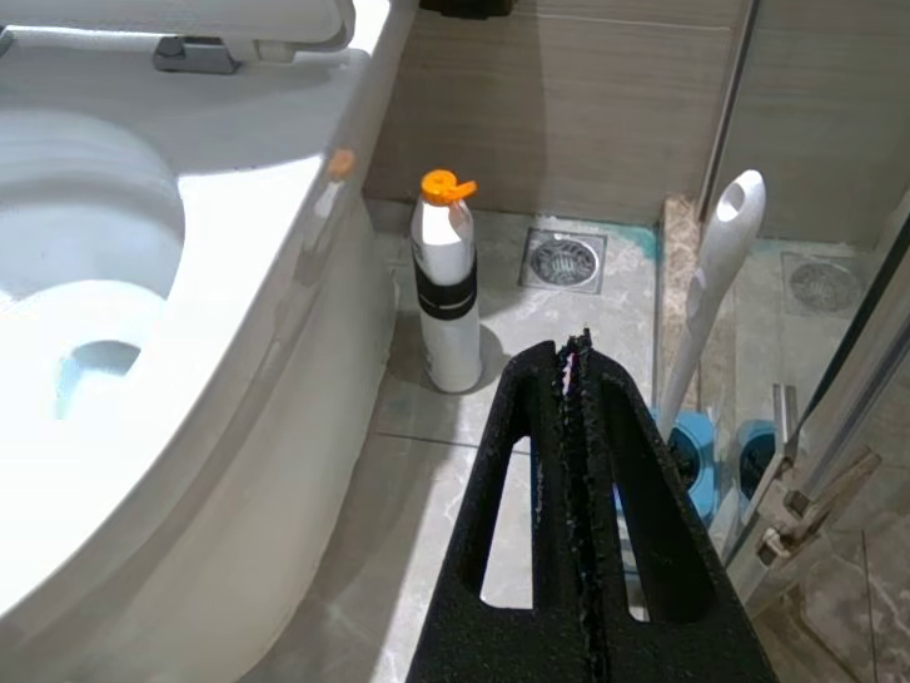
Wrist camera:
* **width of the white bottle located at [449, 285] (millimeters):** 58
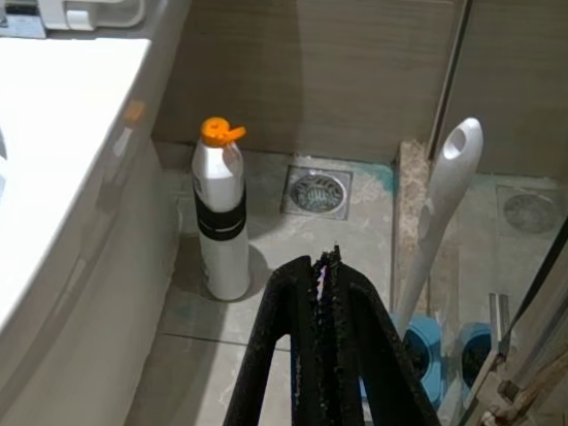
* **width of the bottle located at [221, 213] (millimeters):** 57
